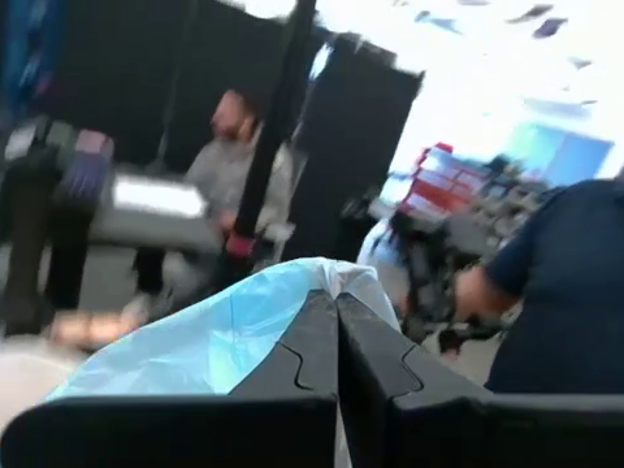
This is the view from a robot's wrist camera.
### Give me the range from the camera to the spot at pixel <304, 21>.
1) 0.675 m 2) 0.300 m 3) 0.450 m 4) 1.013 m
1

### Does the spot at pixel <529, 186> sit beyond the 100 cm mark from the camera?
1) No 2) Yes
2

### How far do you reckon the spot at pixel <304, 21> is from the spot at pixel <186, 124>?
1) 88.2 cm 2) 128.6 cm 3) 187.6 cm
3

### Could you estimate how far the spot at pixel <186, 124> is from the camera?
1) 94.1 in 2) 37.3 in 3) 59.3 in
1

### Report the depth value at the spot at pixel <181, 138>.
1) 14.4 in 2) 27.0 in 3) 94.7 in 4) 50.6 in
3

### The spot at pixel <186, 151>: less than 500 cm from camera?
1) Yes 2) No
1

